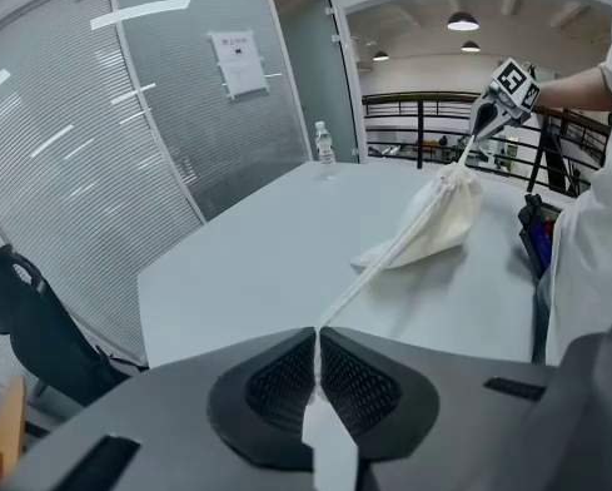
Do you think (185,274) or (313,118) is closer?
(185,274)

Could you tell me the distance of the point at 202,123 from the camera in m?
0.971

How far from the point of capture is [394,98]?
170.1 cm

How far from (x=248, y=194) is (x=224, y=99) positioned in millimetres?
697

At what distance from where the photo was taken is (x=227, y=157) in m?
1.172

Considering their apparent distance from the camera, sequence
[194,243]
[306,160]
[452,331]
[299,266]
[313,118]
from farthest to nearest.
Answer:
[313,118], [306,160], [194,243], [299,266], [452,331]

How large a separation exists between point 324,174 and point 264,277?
0.561m

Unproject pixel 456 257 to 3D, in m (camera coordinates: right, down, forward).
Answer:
(0.309, 0.028, 0.324)

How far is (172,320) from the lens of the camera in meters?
0.400

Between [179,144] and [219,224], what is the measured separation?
2.348 feet

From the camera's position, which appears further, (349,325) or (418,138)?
(418,138)

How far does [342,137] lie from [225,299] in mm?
2380

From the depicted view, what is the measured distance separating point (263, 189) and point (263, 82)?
3.244 ft

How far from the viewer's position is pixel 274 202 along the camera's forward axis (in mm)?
709

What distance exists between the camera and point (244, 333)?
0.334 metres

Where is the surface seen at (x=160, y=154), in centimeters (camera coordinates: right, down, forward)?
(-85.0, -51.4, 88.0)

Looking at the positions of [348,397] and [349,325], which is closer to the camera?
[348,397]

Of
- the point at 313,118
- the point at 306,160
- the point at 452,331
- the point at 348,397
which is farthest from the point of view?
the point at 313,118

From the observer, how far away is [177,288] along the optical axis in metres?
0.481

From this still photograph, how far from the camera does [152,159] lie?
85.6 cm

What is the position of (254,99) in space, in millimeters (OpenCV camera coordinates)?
(-384, -1048, 1127)

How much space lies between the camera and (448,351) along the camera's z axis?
216 millimetres

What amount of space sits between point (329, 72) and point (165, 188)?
6.776 feet
